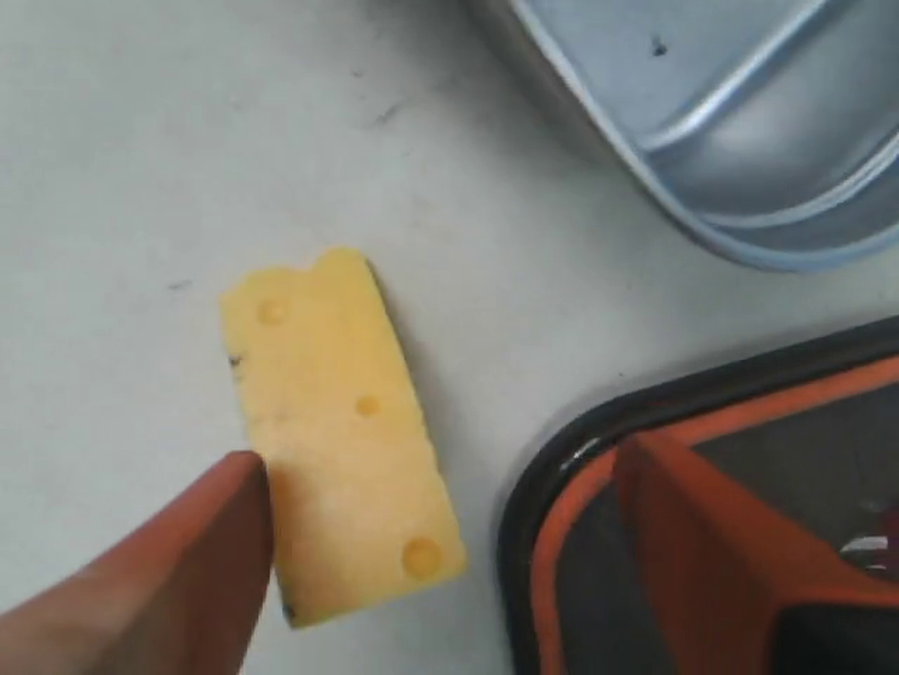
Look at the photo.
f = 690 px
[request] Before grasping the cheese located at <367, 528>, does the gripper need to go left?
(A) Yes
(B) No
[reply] A
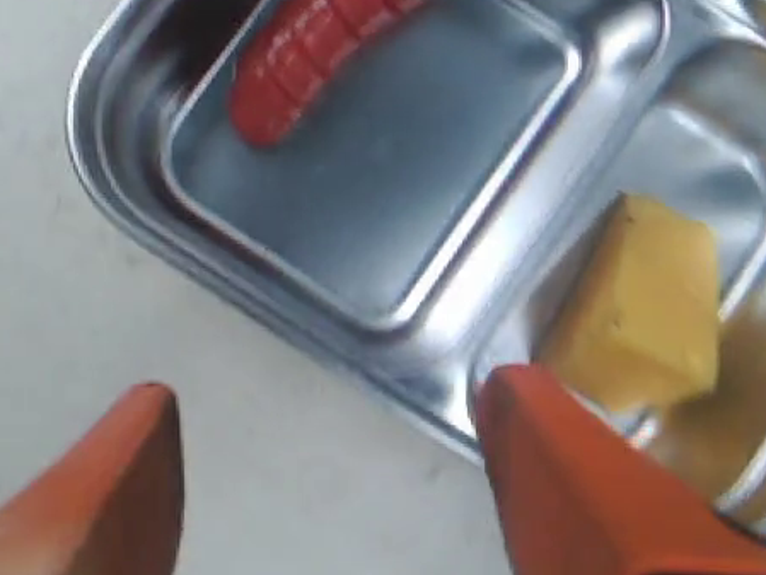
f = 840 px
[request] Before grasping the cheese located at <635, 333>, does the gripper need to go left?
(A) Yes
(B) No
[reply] B
